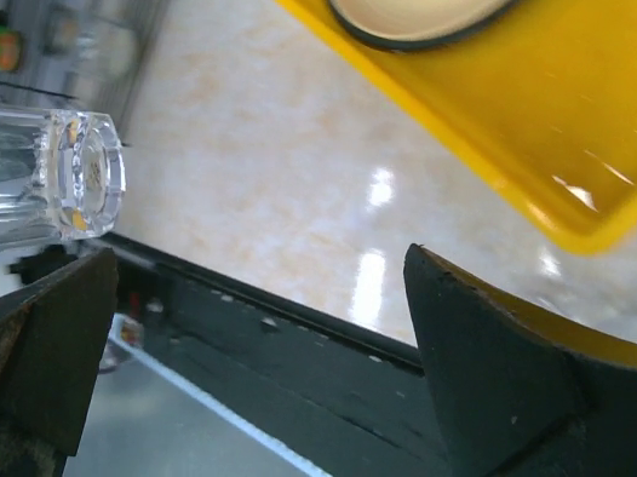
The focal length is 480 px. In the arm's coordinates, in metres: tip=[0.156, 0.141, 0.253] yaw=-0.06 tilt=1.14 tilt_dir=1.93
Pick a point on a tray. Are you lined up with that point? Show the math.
Tray: at (545, 101)
Where the gripper would land if it went straight down: (499, 248)
Error right in the image ~ 0.036 m
Error up in the image ~ 0.100 m
Image right, in the arm's axes = (cos(yaw), sin(yaw)) = (cos(-0.06), sin(-0.06)) = (0.998, -0.060)
Image up, in the arm's axes = (-sin(yaw), cos(yaw)) = (0.060, 0.998)
Move = error right * image right + error up * image up = 0.036 * (0.998, -0.060) + 0.100 * (0.060, 0.998) = (0.042, 0.098) m
New position = tip + move = (0.156, 0.141) + (0.042, 0.098) = (0.198, 0.239) m
Distance to move = sqrt(0.042**2 + 0.098**2) = 0.107 m
Lined up (within 0.02 m)? 0.107 >= 0.02, so no
